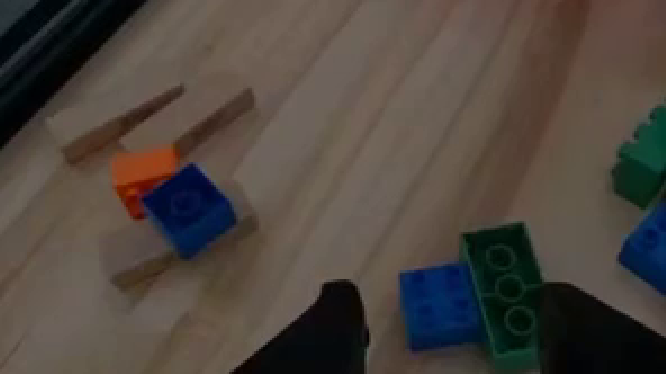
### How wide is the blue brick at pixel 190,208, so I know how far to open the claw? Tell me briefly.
It measures about 3.2 centimeters.

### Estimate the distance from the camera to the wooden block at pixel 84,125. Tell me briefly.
Looks like 40.3 centimeters.

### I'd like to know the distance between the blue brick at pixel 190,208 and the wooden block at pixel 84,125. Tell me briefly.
10.5 centimeters or so.

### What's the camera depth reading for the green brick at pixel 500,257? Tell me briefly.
About 33.9 centimeters from the camera.

